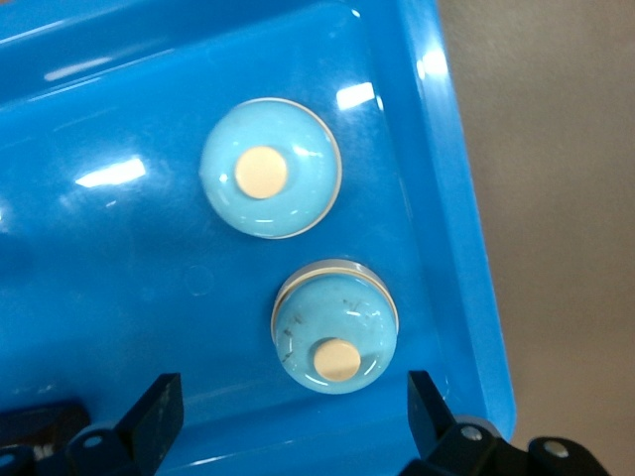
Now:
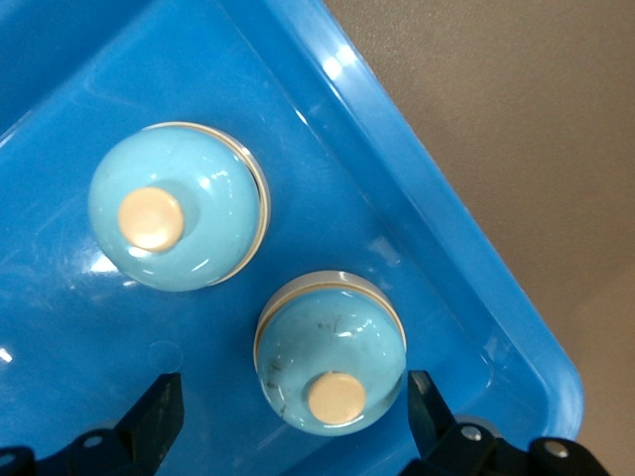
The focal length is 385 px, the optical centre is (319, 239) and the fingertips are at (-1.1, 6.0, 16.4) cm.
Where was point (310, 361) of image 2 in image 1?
[327, 325]
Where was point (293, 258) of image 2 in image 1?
[334, 242]
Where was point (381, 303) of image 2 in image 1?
[390, 303]
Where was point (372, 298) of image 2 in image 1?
[385, 297]
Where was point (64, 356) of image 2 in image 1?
[118, 250]
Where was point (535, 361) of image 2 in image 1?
[488, 391]
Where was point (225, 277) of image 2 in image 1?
[280, 236]
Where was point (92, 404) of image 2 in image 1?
[125, 297]
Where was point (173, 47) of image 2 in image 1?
[314, 43]
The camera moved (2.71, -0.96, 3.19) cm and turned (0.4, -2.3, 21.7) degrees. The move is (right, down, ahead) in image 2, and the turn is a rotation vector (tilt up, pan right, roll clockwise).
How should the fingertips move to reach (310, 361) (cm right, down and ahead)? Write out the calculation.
Same point in image 1: (327, 325)
Lens distortion: small
Corrected for the turn = (327, 325) rotated by (-0.4, 2.3, -21.7) degrees = (374, 316)
Disparity in x = 374 - 310 = 64 px
Pixels from centre = 374 - 319 = 55 px
Depth = (focal length * move right - pixels from centre * move ahead) / disparity = (385 * 2.71 - 55 * 3.19) / 64 = (1043.35 - 175.45) / 64 = 867.9 / 64 = 13.6 cm
Right of the camera = (x - centre x) * depth / focal length = (310 - 319) * 13.6 / 385 = -0.3 cm
Down from the camera = (y - centre y) * depth / focal length = (361 - 239) * 13.6 / 385 = 4.3 cm
From the fingertips = (right, down, depth) - fingertips = (-0.3, 4.3, 13.6) - (-1.1, 6.0, 16.4) = (0.8, -1.7, -2.8) cm
If I closed now, would that point be between the fingertips? no
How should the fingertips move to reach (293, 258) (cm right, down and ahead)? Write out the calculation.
Same point in image 1: (334, 242)
Lens distortion: small
Corrected for the turn = (334, 242) rotated by (-0.4, 2.3, -21.7) degrees = (350, 236)
Disparity in x = 350 - 293 = 57 px
Pixels from centre = 350 - 319 = 31 px
Depth = (focal length * move right - pixels from centre * move ahead) / disparity = (385 * 2.71 - 31 * 3.19) / 57 = (1043.35 - 98.89) / 57 = 944.46 / 57 = 16.6 cm
Right of the camera = (x - centre x) * depth / focal length = (293 - 319) * 16.6 / 385 = -1.1 cm
Down from the camera = (y - centre y) * depth / focal length = (258 - 239) * 16.6 / 385 = 0.8 cm
From the fingertips = (right, down, depth) - fingertips = (-1.1, 0.8, 16.6) - (-1.1, 6.0, 16.4) = (0.0, -5.2, 0.2) cm
If I closed now, would that point be between the fingertips? no
